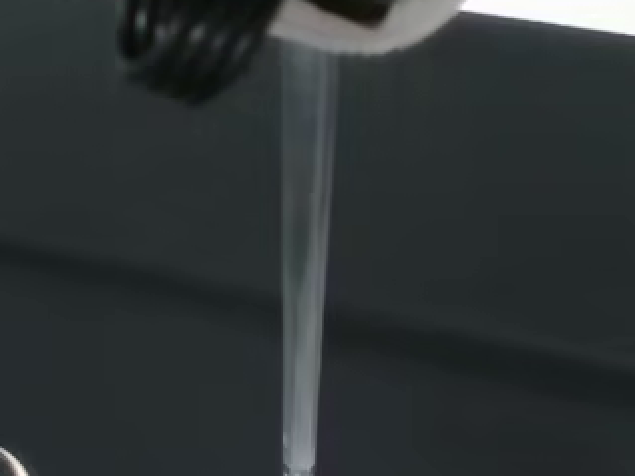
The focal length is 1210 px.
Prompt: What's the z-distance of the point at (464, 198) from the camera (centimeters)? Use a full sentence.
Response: The point at (464, 198) appears at a camera distance of 67.1 cm.

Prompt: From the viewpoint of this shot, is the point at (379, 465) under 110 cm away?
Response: Yep.

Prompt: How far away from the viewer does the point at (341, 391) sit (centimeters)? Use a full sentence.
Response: From the viewpoint of this photo, the point at (341, 391) is 54.7 cm away.

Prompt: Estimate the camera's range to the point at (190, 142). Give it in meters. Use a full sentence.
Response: The camera sees the point at (190, 142) at a depth of 0.703 m.

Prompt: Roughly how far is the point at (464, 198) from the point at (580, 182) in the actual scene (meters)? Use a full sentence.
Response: As the crow flies, the point at (464, 198) to the point at (580, 182) is 0.068 m.

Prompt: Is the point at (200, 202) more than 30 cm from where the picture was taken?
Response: Yep.

